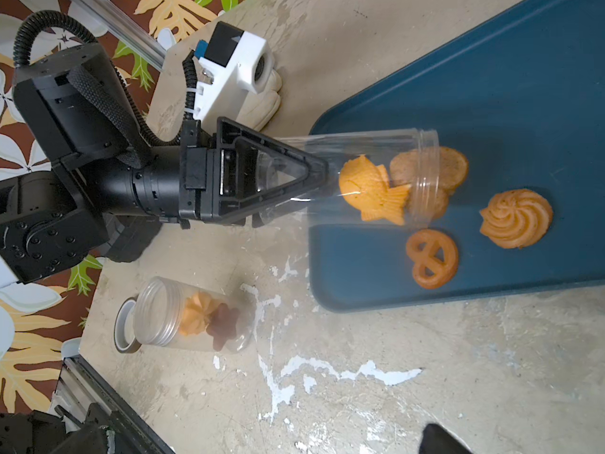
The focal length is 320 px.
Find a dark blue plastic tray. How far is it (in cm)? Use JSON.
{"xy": [593, 101], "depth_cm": 22.3}
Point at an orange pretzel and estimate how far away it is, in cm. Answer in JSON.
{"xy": [431, 257], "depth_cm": 26.4}
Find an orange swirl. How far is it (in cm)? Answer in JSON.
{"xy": [516, 218], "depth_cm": 22.6}
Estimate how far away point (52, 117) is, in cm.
21.5
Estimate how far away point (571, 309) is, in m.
0.209
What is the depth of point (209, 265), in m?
0.472
